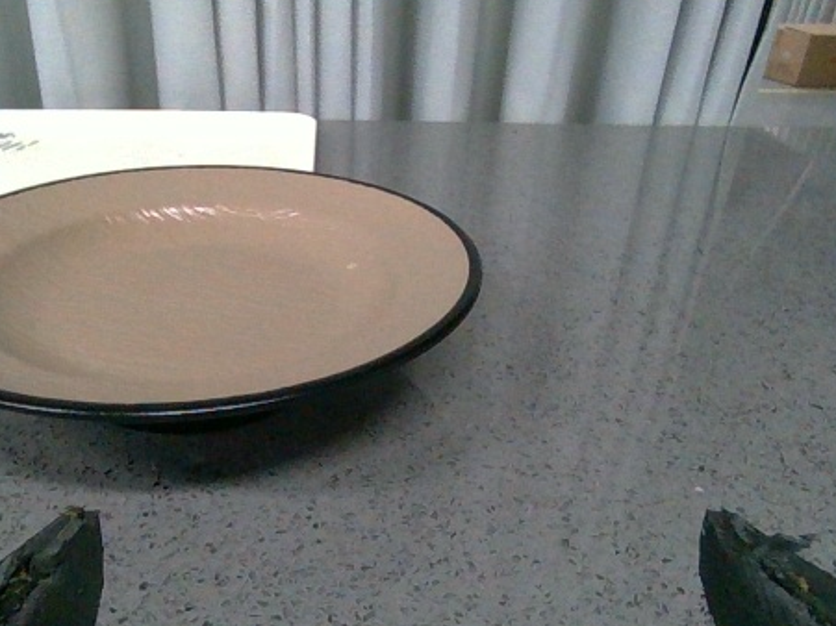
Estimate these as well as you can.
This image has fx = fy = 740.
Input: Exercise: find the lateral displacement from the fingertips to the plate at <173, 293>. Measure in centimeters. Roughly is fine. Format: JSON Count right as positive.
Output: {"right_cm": -7}
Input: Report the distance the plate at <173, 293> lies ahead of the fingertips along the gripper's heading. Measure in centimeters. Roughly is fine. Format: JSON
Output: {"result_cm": 22}
